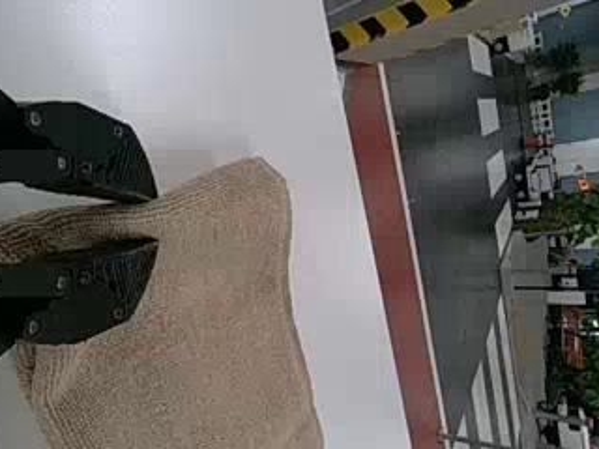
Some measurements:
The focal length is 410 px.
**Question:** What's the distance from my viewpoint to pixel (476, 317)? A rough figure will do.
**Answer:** Approx. 462 centimeters

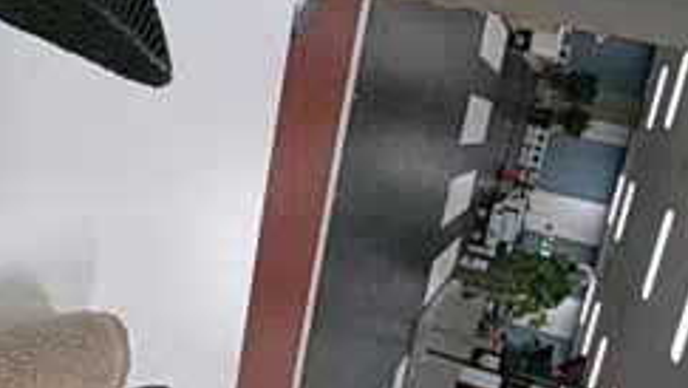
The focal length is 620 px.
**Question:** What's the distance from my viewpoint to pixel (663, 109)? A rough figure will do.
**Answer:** Approx. 1067 centimeters

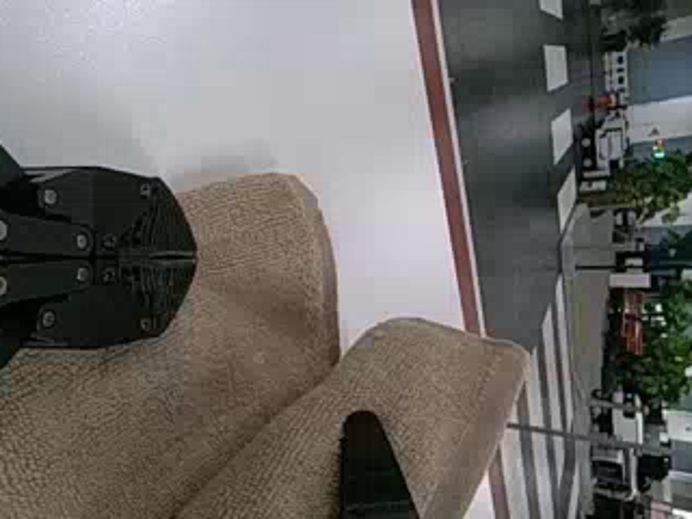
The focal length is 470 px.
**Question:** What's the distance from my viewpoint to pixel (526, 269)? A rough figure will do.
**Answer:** Approx. 456 centimeters

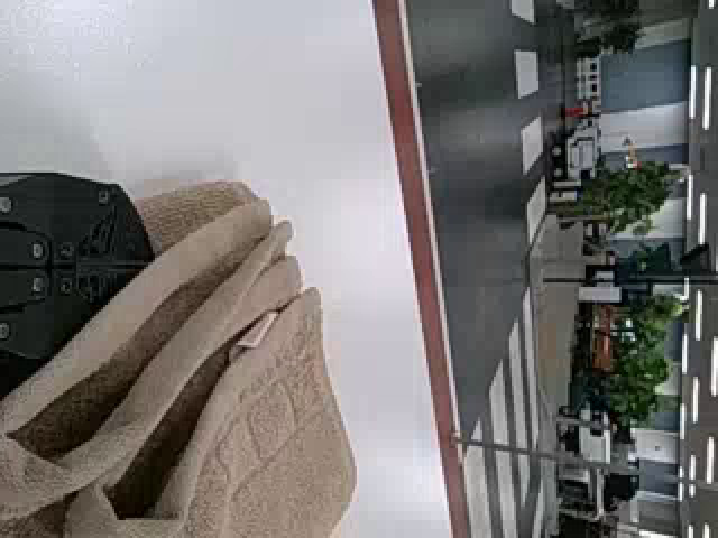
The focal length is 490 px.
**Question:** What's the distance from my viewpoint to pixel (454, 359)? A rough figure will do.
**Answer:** Approx. 361 centimeters

